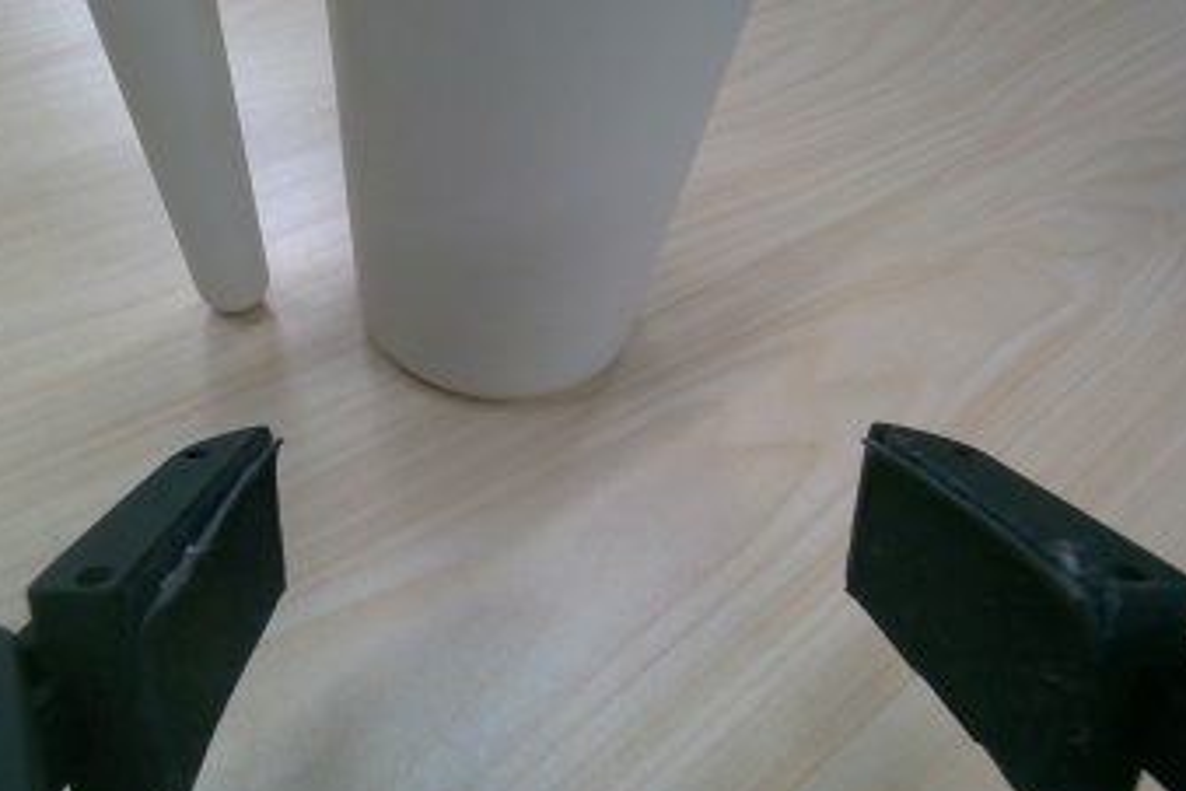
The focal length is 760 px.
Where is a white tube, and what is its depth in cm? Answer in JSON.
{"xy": [162, 33], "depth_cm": 12.9}
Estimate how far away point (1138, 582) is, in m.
0.061
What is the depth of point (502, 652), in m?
0.145
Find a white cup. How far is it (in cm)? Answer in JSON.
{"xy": [526, 106], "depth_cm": 11.4}
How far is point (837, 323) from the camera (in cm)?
20.7
